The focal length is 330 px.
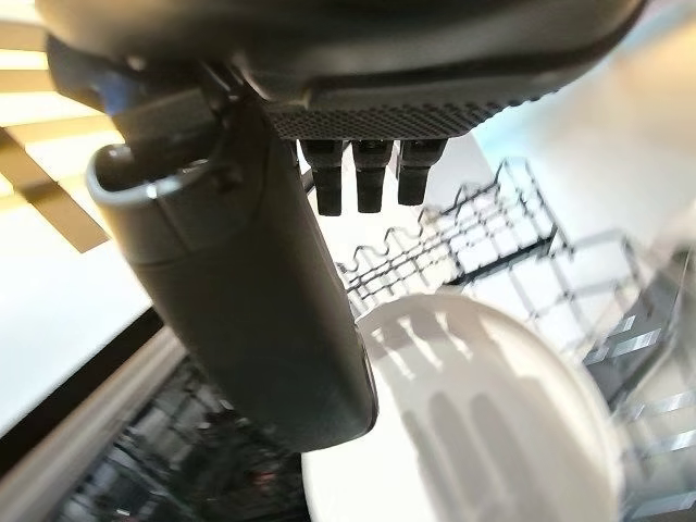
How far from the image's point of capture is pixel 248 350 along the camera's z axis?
0.202 feet

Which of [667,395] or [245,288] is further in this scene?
[667,395]

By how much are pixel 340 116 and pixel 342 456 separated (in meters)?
0.246

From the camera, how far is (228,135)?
47 mm

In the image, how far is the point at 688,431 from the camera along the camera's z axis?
8.38 inches

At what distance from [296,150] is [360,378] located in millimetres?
85

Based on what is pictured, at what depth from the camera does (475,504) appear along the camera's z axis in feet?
0.644

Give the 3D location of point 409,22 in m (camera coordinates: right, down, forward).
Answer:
(0.008, -0.031, 0.041)

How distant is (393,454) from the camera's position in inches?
9.08

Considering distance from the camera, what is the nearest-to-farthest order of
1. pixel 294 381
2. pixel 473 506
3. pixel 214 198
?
pixel 214 198 < pixel 294 381 < pixel 473 506

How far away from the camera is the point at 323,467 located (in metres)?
0.248

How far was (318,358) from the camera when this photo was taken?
0.066 m

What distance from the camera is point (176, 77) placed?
44 mm

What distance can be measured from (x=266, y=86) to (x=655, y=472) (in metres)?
0.308

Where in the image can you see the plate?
(479, 423)

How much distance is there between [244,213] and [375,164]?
12.2 cm

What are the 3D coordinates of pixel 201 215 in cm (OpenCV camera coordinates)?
(-2.1, -0.8, 4.7)

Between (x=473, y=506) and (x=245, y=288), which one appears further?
(x=473, y=506)
